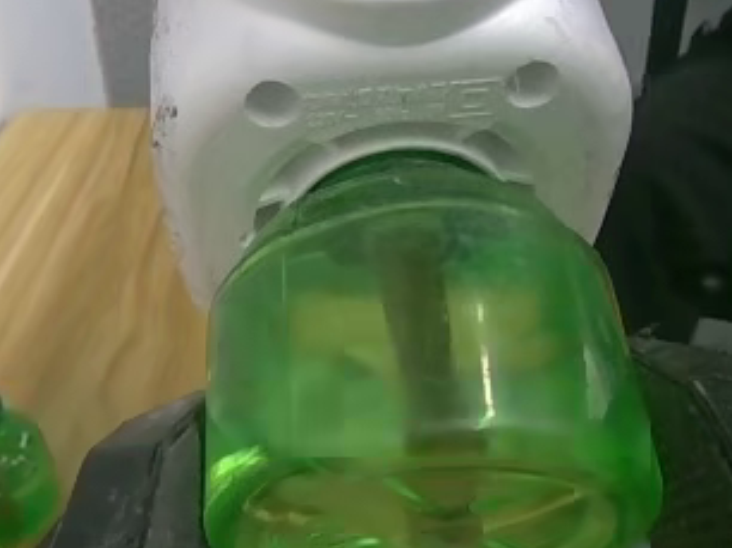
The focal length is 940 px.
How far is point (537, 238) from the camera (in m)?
0.088
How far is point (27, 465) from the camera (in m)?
0.309
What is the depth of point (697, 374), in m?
0.082
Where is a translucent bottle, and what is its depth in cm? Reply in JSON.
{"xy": [431, 439], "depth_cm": 7.7}
